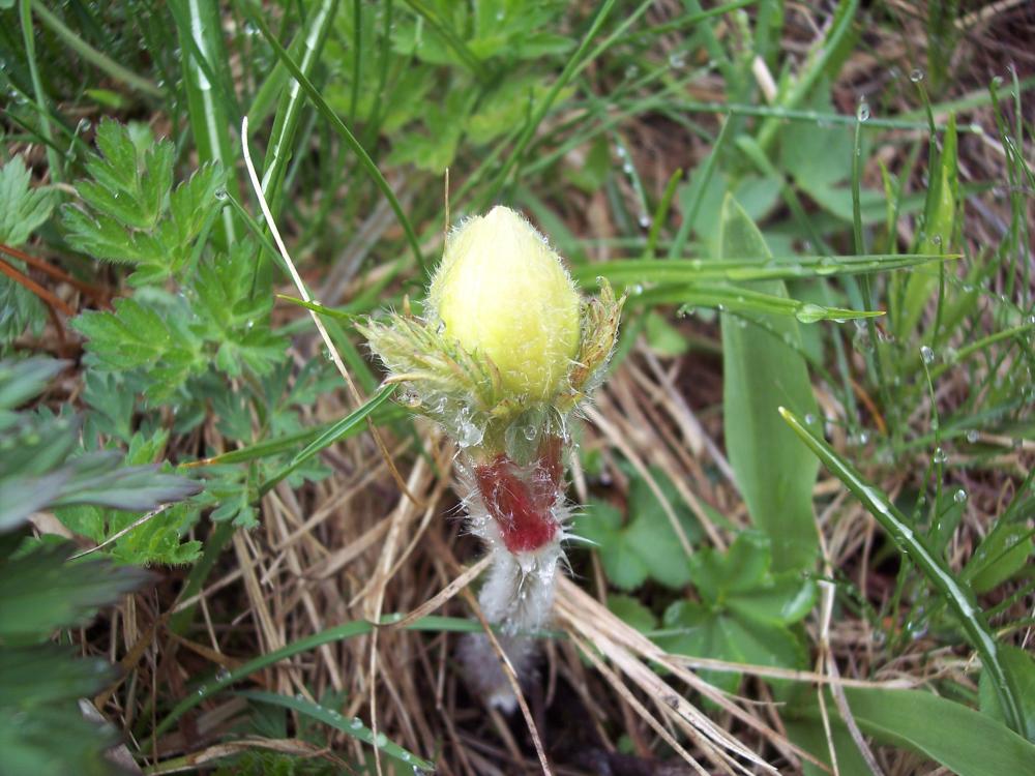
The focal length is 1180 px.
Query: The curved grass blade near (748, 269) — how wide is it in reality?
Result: My estimate is 0.3 cm.
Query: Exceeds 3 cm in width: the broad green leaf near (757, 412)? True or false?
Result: False
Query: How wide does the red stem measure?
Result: It's about 1.1 cm across.
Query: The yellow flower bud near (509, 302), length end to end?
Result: Roughly 2.3 cm at its longest.
